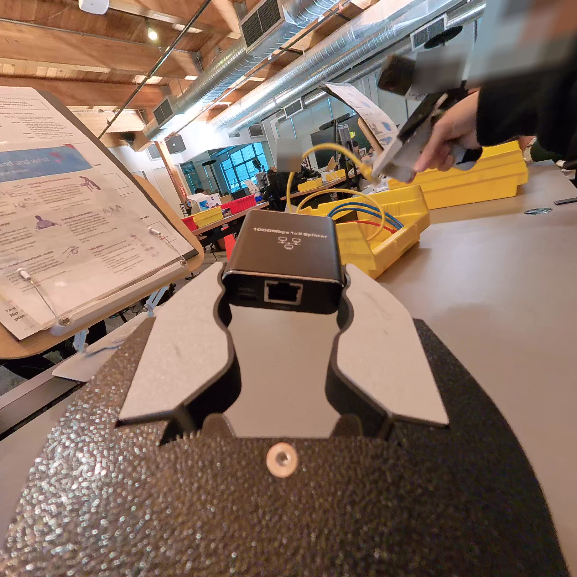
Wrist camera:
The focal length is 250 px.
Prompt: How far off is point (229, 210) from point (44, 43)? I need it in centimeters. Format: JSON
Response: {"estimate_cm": 342.6}

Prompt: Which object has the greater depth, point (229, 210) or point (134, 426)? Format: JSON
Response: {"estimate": "point (229, 210)"}

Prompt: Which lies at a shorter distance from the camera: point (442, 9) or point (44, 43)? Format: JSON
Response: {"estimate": "point (44, 43)"}

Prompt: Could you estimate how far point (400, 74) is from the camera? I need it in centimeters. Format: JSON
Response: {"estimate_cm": 37.3}

